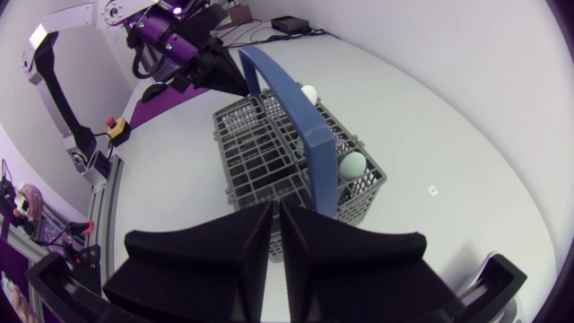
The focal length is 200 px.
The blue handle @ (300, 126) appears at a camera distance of 4.6 in.
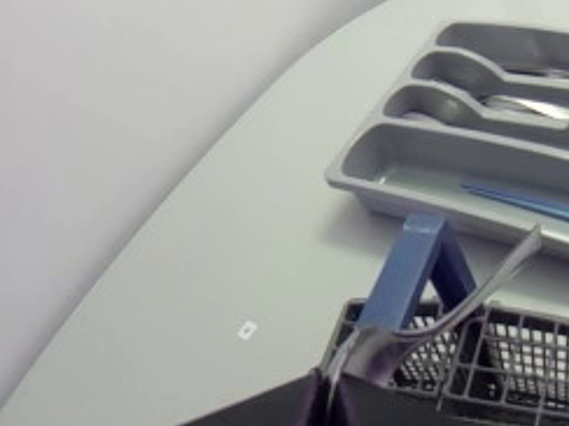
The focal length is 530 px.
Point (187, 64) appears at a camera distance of 27.5 in.
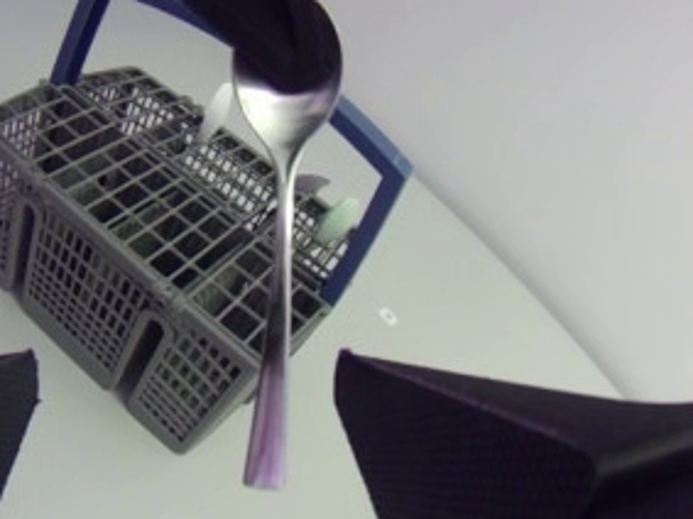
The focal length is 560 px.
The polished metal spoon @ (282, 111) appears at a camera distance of 5.3 in.
